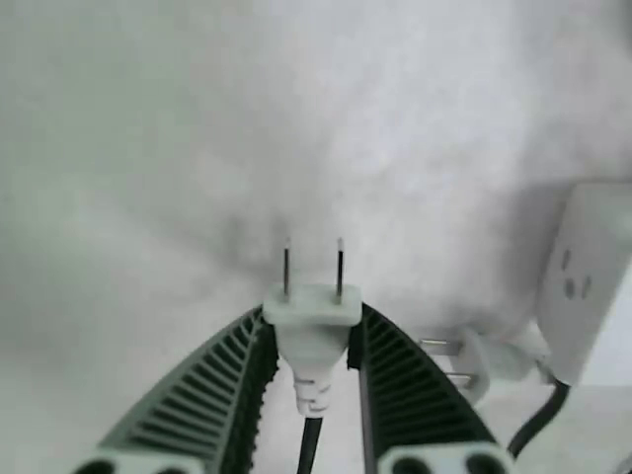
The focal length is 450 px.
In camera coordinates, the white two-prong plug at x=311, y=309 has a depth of 11.6 cm.
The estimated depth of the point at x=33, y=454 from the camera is 19.7 cm.
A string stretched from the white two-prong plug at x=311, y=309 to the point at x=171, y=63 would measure 6.6 cm.
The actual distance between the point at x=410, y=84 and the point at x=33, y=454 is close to 21.7 cm.
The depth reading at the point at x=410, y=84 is 9.4 cm.
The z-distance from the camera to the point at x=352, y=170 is 10.7 cm.
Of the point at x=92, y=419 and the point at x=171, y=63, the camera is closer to the point at x=171, y=63.
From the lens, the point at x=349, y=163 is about 10.6 cm away.
